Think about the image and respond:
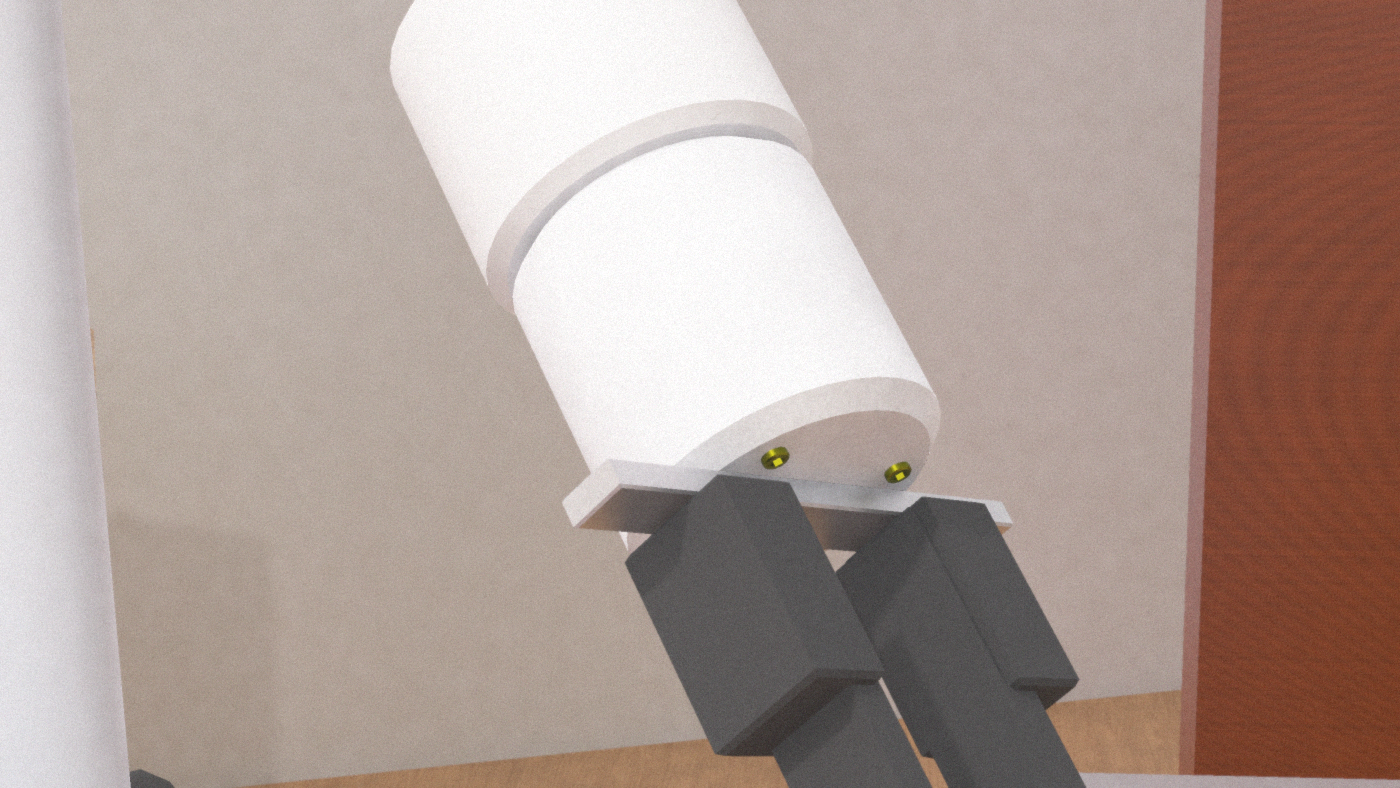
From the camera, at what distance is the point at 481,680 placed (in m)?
3.472

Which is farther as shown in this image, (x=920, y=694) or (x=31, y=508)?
(x=31, y=508)

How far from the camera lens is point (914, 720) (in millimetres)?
573

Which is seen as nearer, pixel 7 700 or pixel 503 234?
pixel 503 234

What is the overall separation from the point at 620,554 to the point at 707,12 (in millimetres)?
2913

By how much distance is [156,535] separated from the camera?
130.89 inches

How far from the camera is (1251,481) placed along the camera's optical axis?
107.24 inches

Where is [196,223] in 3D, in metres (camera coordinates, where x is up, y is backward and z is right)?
(0.173, -3.274, -0.510)

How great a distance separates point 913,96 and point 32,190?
2801mm

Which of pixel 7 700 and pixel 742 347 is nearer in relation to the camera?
pixel 742 347

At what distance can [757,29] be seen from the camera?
3428mm

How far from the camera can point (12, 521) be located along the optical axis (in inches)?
29.31

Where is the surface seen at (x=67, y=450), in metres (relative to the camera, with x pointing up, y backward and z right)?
(-0.013, -0.751, -0.147)

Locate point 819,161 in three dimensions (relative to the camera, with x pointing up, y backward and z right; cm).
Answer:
(25.0, -348.0, 12.9)

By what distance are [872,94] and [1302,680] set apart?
979 mm

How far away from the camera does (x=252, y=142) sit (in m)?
3.276

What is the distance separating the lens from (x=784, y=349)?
55.3 centimetres

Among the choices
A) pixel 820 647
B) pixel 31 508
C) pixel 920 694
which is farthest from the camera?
pixel 31 508

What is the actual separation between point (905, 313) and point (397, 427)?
22.82 inches

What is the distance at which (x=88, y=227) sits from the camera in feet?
10.628

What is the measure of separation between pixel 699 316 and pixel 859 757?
0.083 m

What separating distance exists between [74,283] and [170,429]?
2.586m

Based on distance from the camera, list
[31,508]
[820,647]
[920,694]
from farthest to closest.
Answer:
[31,508]
[920,694]
[820,647]
